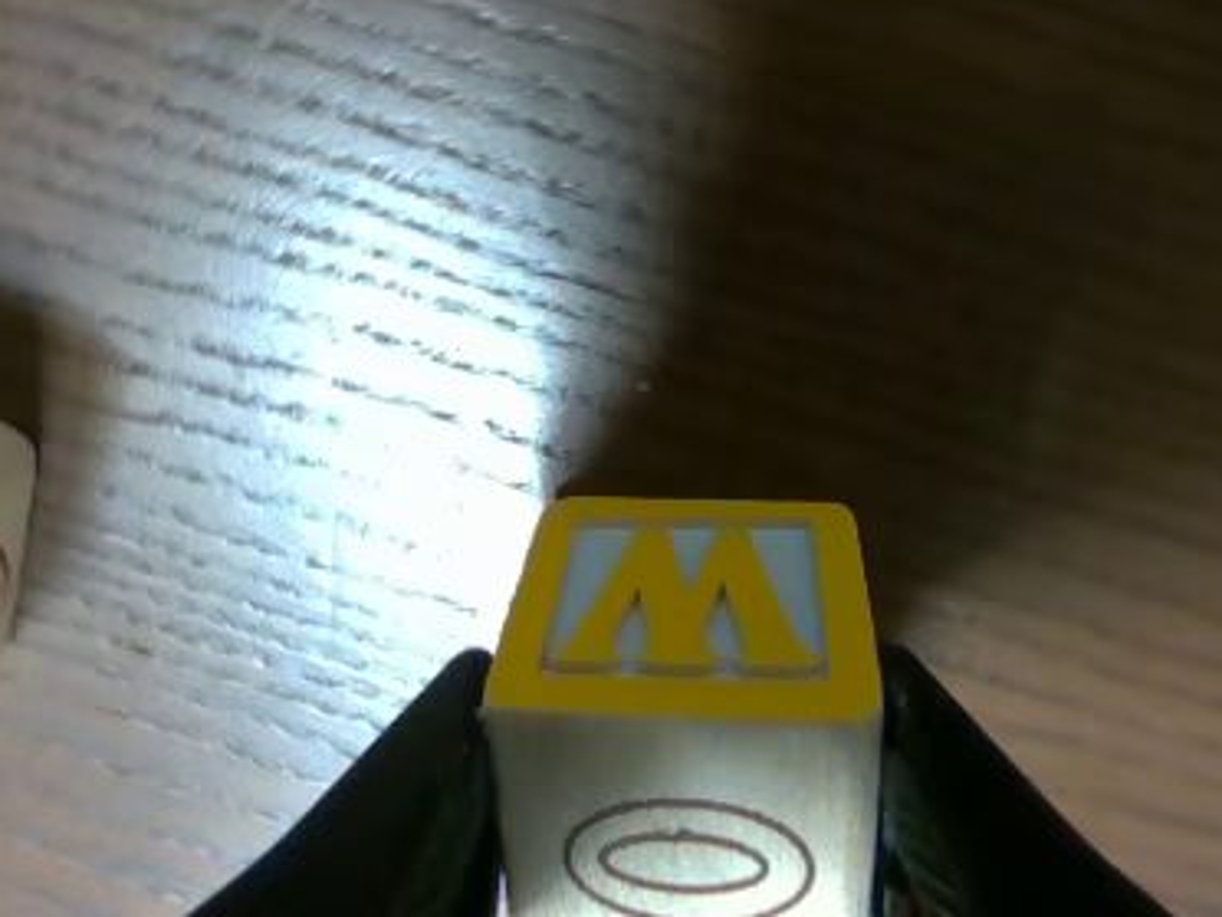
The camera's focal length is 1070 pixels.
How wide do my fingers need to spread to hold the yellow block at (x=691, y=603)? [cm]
~2.8 cm.
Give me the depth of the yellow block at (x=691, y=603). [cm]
~8.5 cm.
